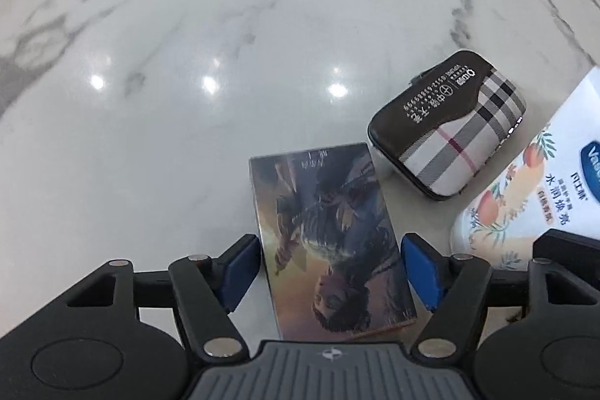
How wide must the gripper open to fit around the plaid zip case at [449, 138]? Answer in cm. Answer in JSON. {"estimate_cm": 6.0}
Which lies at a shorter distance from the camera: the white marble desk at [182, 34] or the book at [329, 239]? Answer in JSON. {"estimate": "book"}
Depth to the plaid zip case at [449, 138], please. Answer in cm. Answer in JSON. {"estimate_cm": 18.4}
